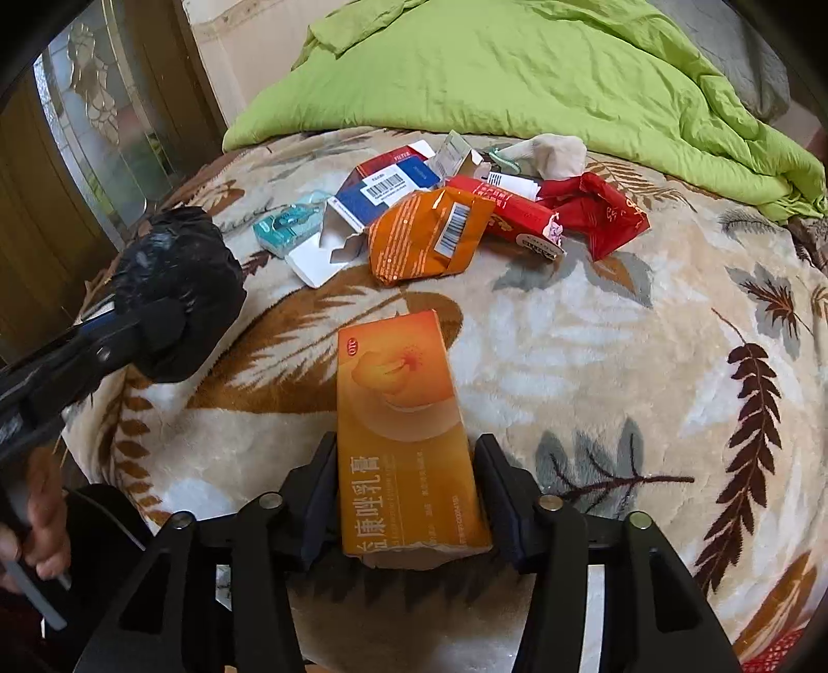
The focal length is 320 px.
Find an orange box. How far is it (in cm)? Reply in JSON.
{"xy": [404, 440], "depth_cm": 10.7}
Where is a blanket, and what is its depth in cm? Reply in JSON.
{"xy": [594, 362], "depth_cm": 14.4}
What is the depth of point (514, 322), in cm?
16.9
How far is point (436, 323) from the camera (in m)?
0.138
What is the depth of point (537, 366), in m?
0.149
